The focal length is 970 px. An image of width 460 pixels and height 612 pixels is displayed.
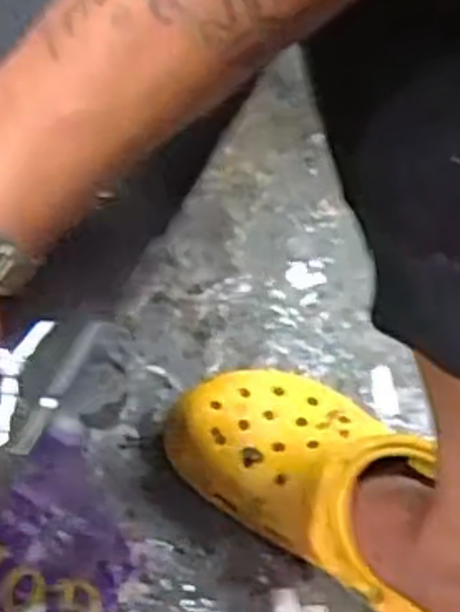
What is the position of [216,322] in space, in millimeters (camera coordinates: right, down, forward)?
(-10, 13, 705)

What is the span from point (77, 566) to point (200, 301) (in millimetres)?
218

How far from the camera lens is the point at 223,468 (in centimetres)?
60.2

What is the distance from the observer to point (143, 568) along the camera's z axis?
598mm

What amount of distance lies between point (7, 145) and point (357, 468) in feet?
1.099

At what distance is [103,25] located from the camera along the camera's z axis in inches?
11.32

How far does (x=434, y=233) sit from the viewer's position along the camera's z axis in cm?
40.4

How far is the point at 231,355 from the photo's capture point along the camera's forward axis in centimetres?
69.3

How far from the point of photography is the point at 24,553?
23.63 inches

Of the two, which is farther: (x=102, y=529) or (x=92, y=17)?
(x=102, y=529)

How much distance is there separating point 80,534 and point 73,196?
1.160 ft

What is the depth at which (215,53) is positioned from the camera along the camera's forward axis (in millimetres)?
292

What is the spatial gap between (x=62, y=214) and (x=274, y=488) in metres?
0.321

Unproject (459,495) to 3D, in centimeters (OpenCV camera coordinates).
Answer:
(11.4, 9.4, 48.4)

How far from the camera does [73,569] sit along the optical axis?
0.594 m

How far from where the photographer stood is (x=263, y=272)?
0.734 meters

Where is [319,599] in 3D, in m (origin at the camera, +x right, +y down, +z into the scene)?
(0.058, 0.187, 0.606)

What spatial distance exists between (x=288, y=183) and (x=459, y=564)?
376 mm

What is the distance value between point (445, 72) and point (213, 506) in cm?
35.2
